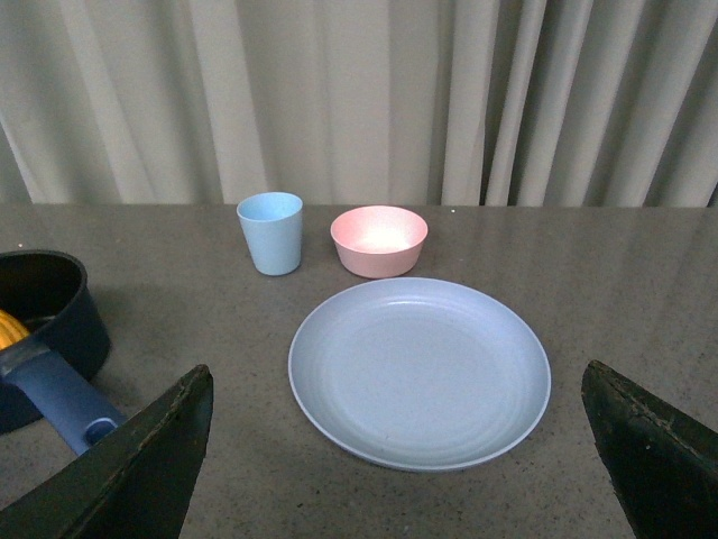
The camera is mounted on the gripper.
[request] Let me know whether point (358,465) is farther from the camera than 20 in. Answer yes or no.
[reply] no
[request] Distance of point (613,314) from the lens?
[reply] 18.9 in
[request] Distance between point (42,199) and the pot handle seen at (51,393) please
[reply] 23.6 in
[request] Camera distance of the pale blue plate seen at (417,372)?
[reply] 16.0 in
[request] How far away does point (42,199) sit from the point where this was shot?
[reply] 29.3 in
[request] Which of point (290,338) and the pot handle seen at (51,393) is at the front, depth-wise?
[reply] the pot handle seen at (51,393)
